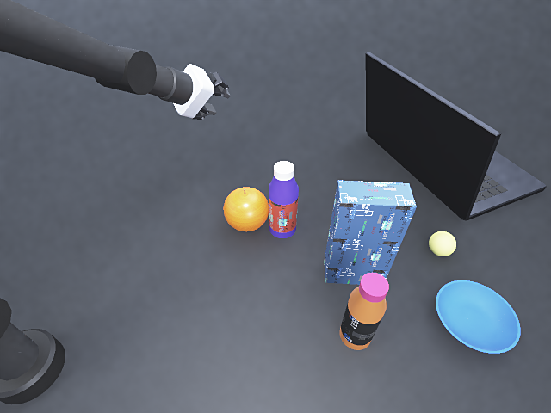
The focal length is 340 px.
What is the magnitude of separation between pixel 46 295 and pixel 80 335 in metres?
0.095

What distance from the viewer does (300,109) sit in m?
0.877

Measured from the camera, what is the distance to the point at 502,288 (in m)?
0.507

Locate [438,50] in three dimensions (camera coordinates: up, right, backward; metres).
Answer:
(0.535, 0.559, -1.155)

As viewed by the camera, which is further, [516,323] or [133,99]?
[133,99]

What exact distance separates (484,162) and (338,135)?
0.354 m

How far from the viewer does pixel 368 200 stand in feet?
1.295

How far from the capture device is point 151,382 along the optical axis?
1.364 feet

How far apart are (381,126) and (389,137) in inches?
1.19

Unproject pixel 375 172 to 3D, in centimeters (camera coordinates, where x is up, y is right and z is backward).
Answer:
(7.0, 20.8, -69.8)

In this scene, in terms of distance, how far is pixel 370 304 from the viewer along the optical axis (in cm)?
37.1

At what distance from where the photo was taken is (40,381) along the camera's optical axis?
393 mm

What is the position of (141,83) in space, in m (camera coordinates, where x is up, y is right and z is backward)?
(0.179, -0.195, -0.492)

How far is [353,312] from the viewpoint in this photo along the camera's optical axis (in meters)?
0.391

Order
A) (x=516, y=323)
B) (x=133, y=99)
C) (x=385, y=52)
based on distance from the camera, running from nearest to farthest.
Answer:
(x=516, y=323), (x=133, y=99), (x=385, y=52)

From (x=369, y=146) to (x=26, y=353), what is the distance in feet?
2.276

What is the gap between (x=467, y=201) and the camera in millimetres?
568

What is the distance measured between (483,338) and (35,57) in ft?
2.049

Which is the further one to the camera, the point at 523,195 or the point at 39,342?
the point at 523,195

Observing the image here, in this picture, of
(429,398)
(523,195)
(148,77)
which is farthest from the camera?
(523,195)

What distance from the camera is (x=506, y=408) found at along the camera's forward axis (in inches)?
15.57

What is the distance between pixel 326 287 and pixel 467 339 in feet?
0.642

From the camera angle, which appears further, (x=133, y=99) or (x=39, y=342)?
(x=133, y=99)
